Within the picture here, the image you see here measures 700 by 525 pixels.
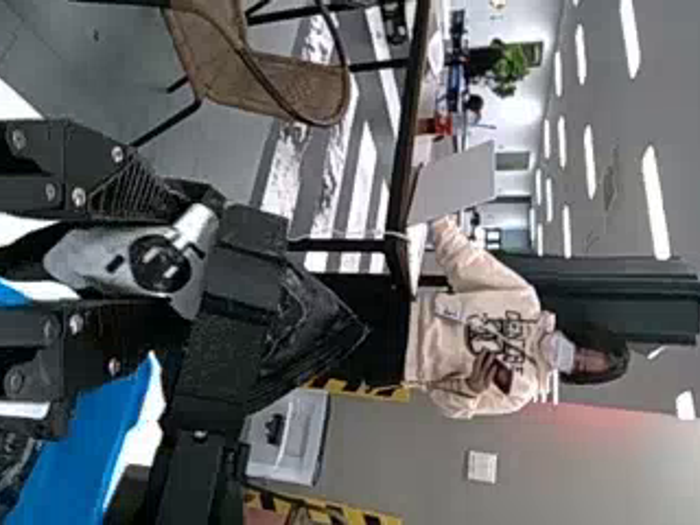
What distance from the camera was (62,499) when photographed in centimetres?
44.1

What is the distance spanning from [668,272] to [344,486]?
1.735 metres

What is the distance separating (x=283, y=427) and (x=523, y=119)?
31.101 ft

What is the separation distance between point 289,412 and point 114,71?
181.3 centimetres

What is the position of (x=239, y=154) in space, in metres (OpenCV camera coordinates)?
(-0.558, -0.547, 2.355)

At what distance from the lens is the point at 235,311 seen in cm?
23.8

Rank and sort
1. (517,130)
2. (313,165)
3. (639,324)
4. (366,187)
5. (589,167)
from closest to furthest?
(639,324) → (313,165) → (366,187) → (589,167) → (517,130)

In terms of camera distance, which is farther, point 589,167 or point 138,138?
point 589,167

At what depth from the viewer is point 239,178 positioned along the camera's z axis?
92.78 inches

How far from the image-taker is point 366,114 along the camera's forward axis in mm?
4748

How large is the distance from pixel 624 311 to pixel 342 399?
4.705 ft

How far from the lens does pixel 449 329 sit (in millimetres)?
1636

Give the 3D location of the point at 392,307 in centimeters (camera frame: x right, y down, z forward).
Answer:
(14.8, 15.8, 168.4)

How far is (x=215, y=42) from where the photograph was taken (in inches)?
53.51

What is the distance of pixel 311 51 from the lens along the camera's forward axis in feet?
10.712

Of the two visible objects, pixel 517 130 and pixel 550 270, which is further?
pixel 517 130

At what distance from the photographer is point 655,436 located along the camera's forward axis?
2.101 meters

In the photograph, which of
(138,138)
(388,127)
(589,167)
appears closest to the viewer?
(138,138)

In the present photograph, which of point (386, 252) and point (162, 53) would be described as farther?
point (162, 53)

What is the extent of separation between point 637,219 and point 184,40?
5501mm

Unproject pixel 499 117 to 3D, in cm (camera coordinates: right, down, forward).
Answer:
(316.6, -309.7, 1021.6)

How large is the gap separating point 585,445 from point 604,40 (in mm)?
6362

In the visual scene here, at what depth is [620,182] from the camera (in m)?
5.882
